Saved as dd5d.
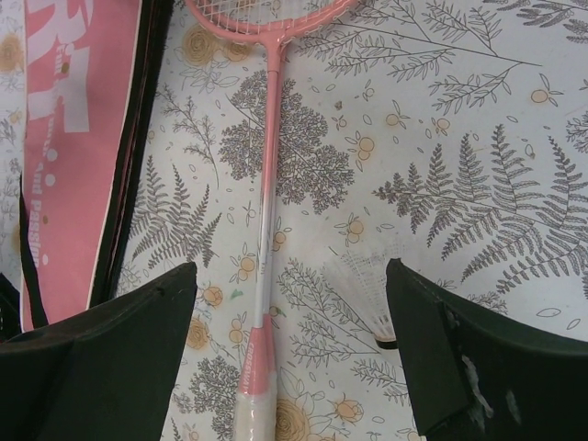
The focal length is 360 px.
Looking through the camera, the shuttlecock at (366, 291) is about 257 mm away.
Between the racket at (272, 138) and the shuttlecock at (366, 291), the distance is 129 mm.
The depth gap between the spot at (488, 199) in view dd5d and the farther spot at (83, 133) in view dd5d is 109 mm.
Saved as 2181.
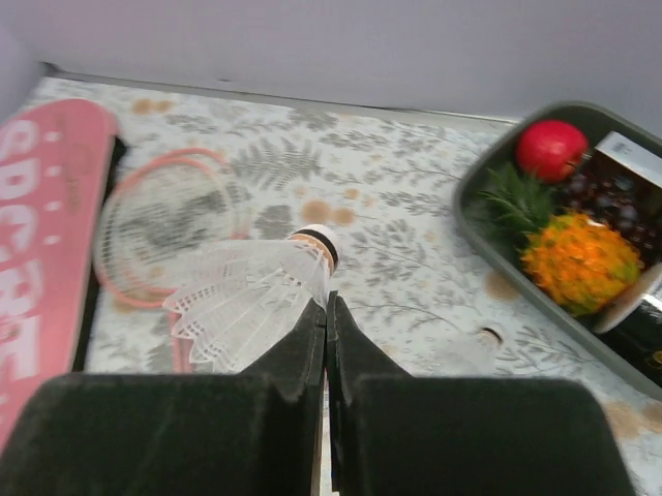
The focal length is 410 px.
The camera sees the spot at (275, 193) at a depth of 596 mm.
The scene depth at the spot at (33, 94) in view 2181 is 752 mm.
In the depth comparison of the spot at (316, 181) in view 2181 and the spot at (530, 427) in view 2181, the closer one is the spot at (530, 427) in view 2181.
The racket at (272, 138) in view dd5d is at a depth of 261 mm.
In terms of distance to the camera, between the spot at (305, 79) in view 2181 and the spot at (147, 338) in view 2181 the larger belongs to the spot at (305, 79) in view 2181.
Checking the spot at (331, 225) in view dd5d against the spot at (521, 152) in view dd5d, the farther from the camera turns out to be the spot at (331, 225) in view dd5d.
